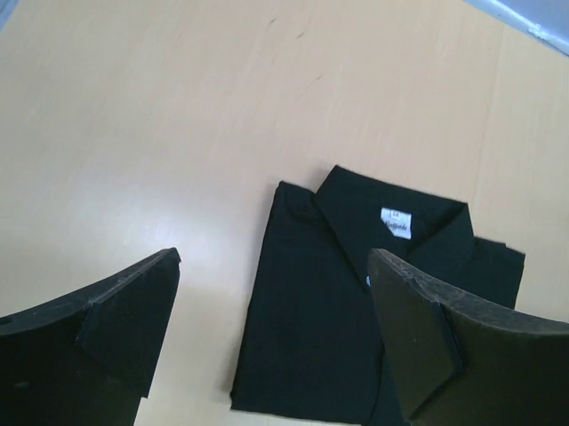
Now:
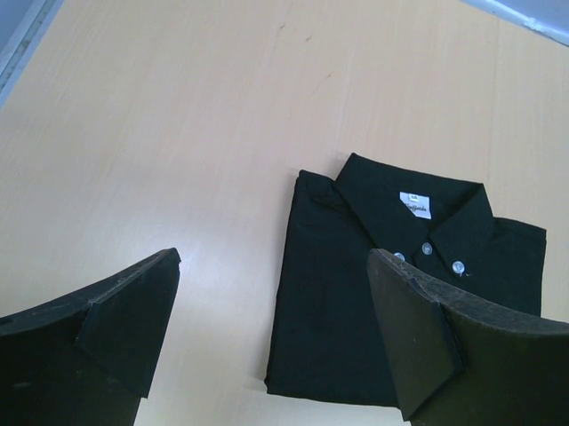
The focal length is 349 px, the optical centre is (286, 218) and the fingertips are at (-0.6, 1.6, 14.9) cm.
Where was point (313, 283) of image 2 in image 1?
[284, 300]
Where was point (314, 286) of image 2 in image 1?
[285, 303]
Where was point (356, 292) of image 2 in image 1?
[327, 310]
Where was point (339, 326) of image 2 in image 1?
[307, 343]
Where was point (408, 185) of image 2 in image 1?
[391, 201]
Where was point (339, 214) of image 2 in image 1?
[316, 229]
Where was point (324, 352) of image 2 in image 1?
[290, 369]
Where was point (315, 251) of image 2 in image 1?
[289, 267]
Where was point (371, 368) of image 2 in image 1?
[335, 386]
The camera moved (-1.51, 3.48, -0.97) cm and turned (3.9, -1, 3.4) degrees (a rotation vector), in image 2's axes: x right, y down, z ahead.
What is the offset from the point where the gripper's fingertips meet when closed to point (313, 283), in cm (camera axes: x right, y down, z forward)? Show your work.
Match in image 1: (284, 300)
Lens distortion: small
With the camera's turn undone = (284, 300) rotated by (-3.9, 1, -3.4) degrees = (296, 325)
Shift in y = 325 - 283 = 42 px
Pixels from centre = 325 - 218 = 107 px
Depth = (focal length * move down - pixels from centre * move ahead) / shift = (349 * 3.48 - 107 * (-0.97)) / 42 = (1214.52 - (-103.79)) / 42 = 1318.31 / 42 = 31.4 cm
Right of the camera = (x - centre x) * depth / focal length = (313 - 286) * 31.4 / 349 = 2.4 cm
Down from the camera = (y - centre y) * depth / focal length = (283 - 218) * 31.4 / 349 = 5.8 cm
Offset = (right, down, depth) - fingertips = (2.4, 5.8, 31.4) - (-0.6, 1.6, 14.9) = (3.0, 4.2, 16.5) cm
Between the fingers? no
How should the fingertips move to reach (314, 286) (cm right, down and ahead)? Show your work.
Match in image 1: (285, 303)
Lens distortion: small
With the camera's turn undone = (285, 303) rotated by (-3.9, 1, -3.4) degrees = (297, 328)
Shift in y = 328 - 286 = 42 px
Pixels from centre = 328 - 218 = 110 px
Depth = (focal length * move down - pixels from centre * move ahead) / shift = (349 * 3.48 - 110 * (-0.97)) / 42 = (1214.52 - (-106.7)) / 42 = 1321.22 / 42 = 31.5 cm
Right of the camera = (x - centre x) * depth / focal length = (314 - 286) * 31.5 / 349 = 2.5 cm
Down from the camera = (y - centre y) * depth / focal length = (286 - 218) * 31.5 / 349 = 6.1 cm
Offset = (right, down, depth) - fingertips = (2.5, 6.1, 31.5) - (-0.6, 1.6, 14.9) = (3.1, 4.5, 16.6) cm
Between the fingers? no
